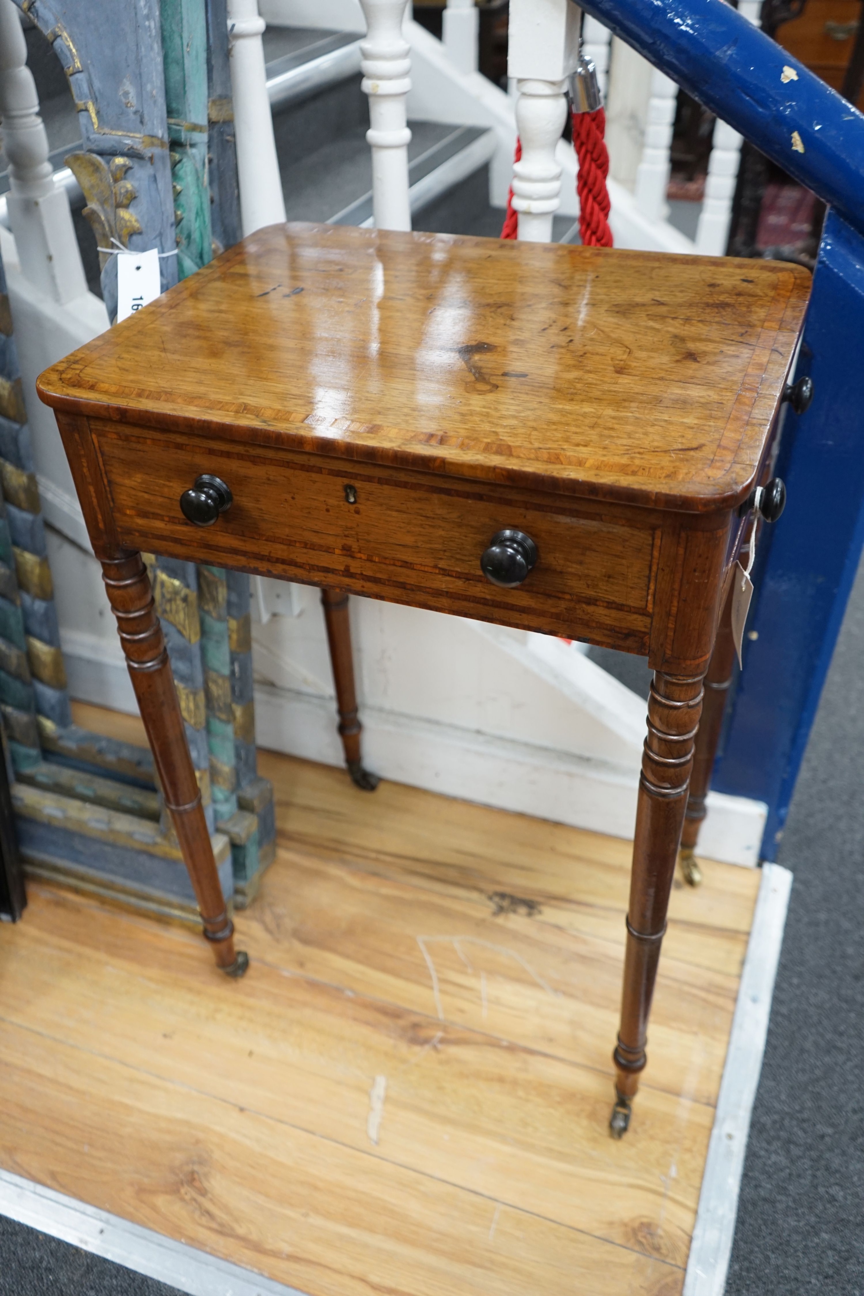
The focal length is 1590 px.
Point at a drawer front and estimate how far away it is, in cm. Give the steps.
Position in the image: (388, 533)
Opposite edges: (108, 478), (652, 587)
Size in pixels = sqrt((652 - 108)^2 + (587 - 478)^2) = 555 px
Physical size ≈ 39.5 cm
Depth = focal length * physical size / size in pixels = 1590 * 39.5 / 555 = 113.2 cm
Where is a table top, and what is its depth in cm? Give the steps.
Position in the image: (468, 359)
Opposite edges: (48, 370), (784, 375)
Size in pixels = sqrt((784 - 48)^2 + (375 - 370)^2) = 736 px
Physical size ≈ 53.7 cm
Depth = focal length * physical size / size in pixels = 1590 * 53.7 / 736 = 116.0 cm
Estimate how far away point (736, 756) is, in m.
1.620
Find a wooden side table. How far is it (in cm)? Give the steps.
Position in the image: (447, 470)
Opposite edges: (39, 393), (745, 522)
Size in pixels = sqrt((745 - 39)^2 + (522 - 393)^2) = 718 px
Physical size ≈ 51.7 cm
Depth = focal length * physical size / size in pixels = 1590 * 51.7 / 718 = 114.5 cm
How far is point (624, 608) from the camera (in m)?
1.089
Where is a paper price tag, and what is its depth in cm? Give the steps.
Position in the image: (740, 607)
Opposite edges: (738, 665), (740, 564)
Size in pixels = sqrt((740 - 738)^2 + (665 - 564)^2) = 101 px
Physical size ≈ 7.7 cm
Depth = focal length * physical size / size in pixels = 1590 * 7.7 / 101 = 121.2 cm
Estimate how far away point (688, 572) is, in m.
1.057
